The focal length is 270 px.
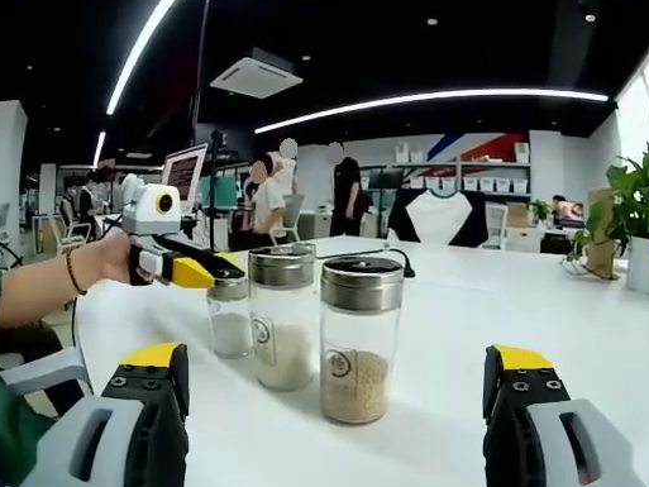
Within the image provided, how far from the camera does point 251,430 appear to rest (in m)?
0.155

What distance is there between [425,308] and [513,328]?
0.486ft

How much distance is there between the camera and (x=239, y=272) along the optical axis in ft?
0.864

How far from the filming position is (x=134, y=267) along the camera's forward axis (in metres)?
0.270

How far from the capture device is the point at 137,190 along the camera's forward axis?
0.264 m

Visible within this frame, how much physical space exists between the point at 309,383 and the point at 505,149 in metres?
5.199

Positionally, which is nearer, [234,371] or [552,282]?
[234,371]

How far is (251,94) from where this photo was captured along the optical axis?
3.196m

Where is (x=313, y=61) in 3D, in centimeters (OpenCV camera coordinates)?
(-16.4, -223.0, 273.7)

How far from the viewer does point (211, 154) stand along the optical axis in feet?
6.355

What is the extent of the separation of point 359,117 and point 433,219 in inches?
174.29

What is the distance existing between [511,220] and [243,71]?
3.462 metres

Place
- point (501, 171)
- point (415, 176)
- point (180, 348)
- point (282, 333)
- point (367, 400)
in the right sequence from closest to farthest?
1. point (180, 348)
2. point (367, 400)
3. point (282, 333)
4. point (501, 171)
5. point (415, 176)

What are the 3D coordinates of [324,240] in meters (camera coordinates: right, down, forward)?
(0.000, -0.011, 1.151)

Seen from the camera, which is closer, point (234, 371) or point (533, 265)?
point (234, 371)

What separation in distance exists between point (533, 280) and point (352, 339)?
23.58 inches

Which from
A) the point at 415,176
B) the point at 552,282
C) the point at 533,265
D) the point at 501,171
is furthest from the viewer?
the point at 415,176

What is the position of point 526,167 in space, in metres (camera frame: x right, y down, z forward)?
(3.550, -1.290, 3.573)

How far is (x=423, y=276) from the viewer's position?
595mm

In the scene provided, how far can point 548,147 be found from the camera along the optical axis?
3.251 m

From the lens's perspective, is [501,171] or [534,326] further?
[501,171]

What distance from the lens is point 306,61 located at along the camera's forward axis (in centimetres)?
272.9

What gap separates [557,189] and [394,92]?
3.282 m
